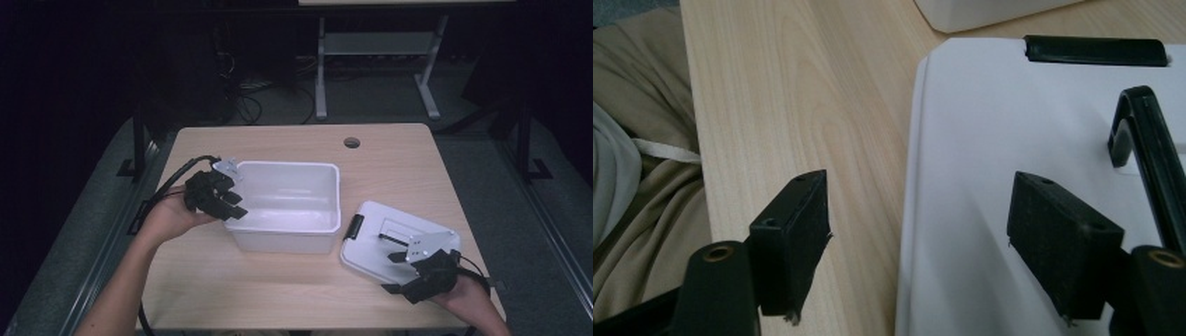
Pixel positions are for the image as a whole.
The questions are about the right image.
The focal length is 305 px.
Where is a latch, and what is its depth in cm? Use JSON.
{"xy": [1094, 48], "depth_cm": 15.5}
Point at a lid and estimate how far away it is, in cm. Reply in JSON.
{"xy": [1012, 140], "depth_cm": 13.7}
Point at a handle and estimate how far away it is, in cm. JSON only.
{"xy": [1146, 140], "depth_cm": 8.1}
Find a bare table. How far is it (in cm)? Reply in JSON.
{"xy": [803, 105], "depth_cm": 18.2}
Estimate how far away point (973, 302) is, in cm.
11.1
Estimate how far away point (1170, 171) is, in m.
0.076
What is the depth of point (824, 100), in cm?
18.3
